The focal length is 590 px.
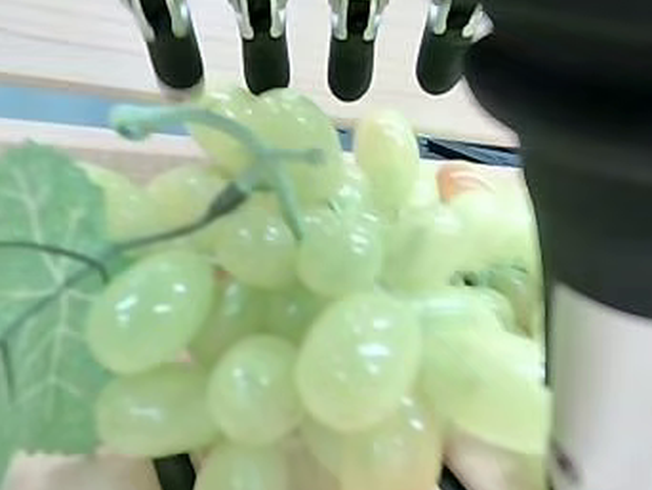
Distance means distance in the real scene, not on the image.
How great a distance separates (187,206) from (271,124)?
29 mm

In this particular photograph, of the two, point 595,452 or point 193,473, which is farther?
point 193,473

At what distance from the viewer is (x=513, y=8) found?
0.171ft

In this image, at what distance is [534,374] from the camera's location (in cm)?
12.0

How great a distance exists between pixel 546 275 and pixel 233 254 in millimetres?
90

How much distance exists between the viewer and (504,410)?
0.392ft

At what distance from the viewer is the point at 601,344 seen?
0.201ft

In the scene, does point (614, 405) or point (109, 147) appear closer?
point (614, 405)

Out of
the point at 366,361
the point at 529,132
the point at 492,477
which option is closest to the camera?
the point at 529,132

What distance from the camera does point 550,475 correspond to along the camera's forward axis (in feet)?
0.243

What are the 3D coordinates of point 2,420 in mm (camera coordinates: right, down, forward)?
(-70, 38, 128)

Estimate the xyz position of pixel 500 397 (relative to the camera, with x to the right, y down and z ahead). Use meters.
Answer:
(0.035, 0.031, 0.120)

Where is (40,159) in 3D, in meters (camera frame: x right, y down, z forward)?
(-0.065, -0.020, 0.139)

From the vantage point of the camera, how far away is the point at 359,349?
10.6 centimetres

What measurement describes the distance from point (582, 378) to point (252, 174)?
0.100m

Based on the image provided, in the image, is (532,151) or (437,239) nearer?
(532,151)

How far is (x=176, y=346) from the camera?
0.136 meters

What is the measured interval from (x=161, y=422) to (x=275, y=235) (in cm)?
5.0

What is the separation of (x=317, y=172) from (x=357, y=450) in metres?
0.071

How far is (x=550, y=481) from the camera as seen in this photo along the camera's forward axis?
0.074 m

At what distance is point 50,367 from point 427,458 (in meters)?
0.084

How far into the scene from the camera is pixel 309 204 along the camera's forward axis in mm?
148

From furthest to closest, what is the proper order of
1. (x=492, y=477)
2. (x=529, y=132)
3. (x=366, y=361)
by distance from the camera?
1. (x=492, y=477)
2. (x=366, y=361)
3. (x=529, y=132)
